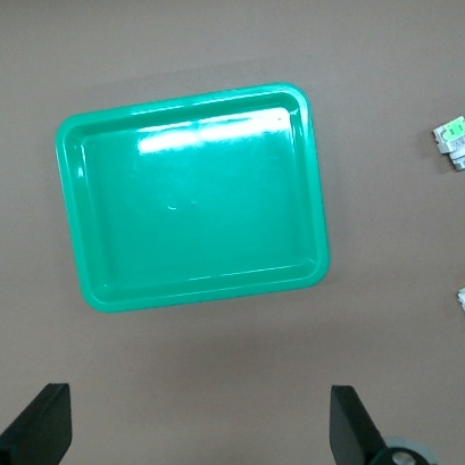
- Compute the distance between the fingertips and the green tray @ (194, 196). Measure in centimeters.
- The gap from the gripper tips to the green tray @ (194, 196) is around 44.3 centimetres.
